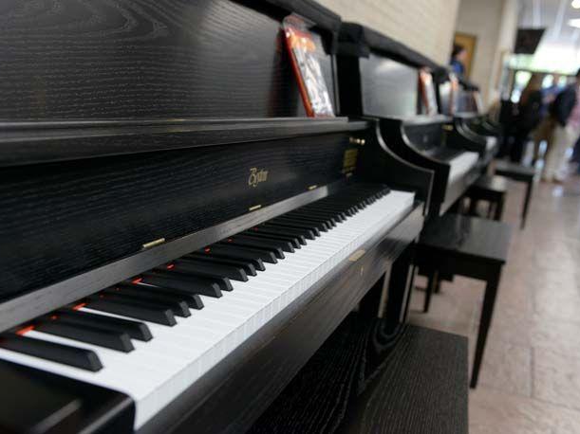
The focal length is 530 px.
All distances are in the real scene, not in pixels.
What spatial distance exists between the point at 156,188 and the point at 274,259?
0.27m

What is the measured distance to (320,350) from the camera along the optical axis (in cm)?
148

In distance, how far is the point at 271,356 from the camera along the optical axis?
2.75 feet

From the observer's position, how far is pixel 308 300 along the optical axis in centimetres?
98

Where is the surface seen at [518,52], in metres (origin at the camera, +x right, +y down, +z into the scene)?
(5.53, -3.98, 12.91)

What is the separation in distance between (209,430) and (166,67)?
704 millimetres

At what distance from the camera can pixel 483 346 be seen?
222 cm

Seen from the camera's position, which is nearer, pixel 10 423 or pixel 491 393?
pixel 10 423

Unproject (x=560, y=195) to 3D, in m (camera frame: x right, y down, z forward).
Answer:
(3.93, -0.31, 7.77)

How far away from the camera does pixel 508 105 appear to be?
34.8ft

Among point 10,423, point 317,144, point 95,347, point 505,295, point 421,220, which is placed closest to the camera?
point 10,423

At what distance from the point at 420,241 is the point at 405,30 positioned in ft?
8.36

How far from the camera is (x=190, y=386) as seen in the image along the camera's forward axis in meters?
0.64

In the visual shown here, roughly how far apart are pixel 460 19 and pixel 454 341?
33.6 ft

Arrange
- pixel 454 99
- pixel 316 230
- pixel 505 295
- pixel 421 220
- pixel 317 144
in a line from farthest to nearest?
pixel 454 99
pixel 505 295
pixel 421 220
pixel 317 144
pixel 316 230

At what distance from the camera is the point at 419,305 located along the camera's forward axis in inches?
121

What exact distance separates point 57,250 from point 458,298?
289 centimetres

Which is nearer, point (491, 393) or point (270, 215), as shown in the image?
point (270, 215)

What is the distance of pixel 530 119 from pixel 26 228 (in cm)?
1020

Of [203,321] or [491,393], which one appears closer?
[203,321]

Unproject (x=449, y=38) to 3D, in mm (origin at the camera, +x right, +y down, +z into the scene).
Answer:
(1920, -2155, 6431)

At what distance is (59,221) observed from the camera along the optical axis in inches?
29.6

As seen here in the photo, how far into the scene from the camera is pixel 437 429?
43.4 inches
